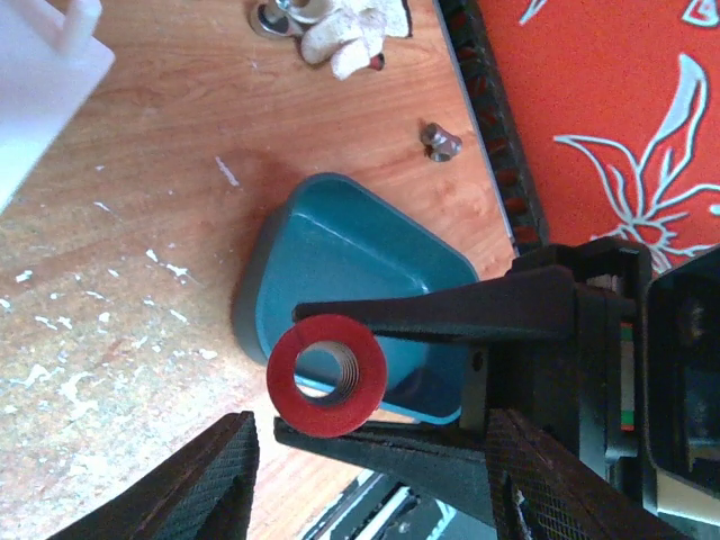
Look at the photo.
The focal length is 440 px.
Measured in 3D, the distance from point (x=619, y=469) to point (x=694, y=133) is 56.0 cm.
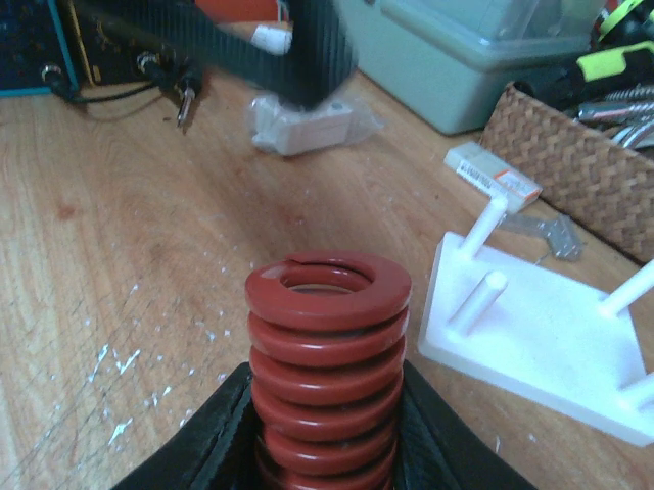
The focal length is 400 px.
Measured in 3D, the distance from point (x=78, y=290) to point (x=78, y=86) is 25.9 cm.
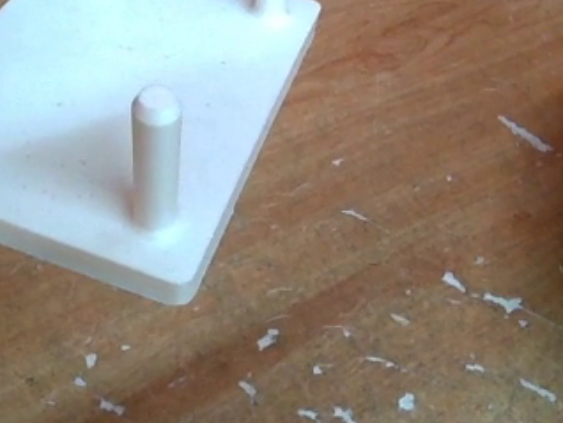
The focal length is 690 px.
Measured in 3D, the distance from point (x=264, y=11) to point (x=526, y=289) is 15.7 cm.
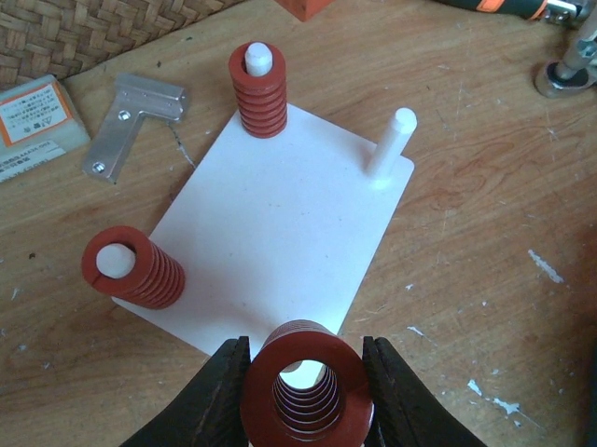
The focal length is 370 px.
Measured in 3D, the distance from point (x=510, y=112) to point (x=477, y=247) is 11.3 cm.
